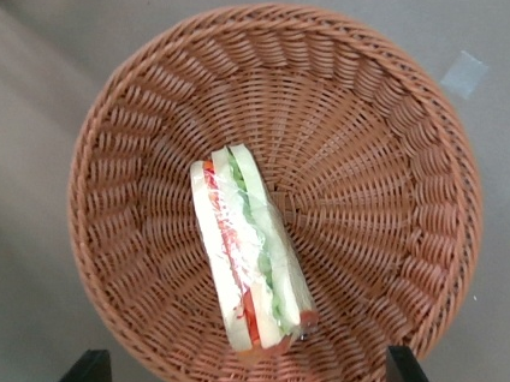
the basket at (132, 129) horizontal side vs hand:
left
TCP to the sandwich at (248, 248) along tool axis:
13.1 cm
gripper line to the basket at (132, 129), vertical (wrist cam):
up 6.1 cm
